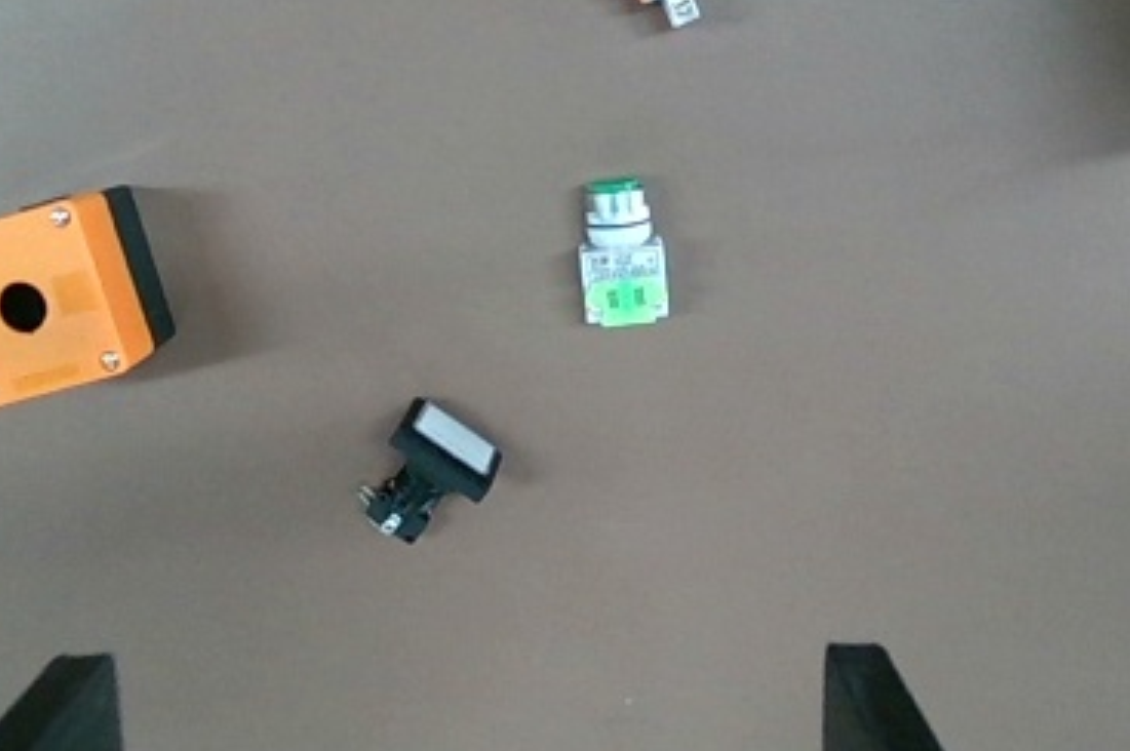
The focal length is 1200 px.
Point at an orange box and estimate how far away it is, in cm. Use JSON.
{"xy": [47, 297], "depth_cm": 49.8}
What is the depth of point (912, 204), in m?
0.55
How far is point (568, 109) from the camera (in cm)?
54.4
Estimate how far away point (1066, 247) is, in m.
0.55
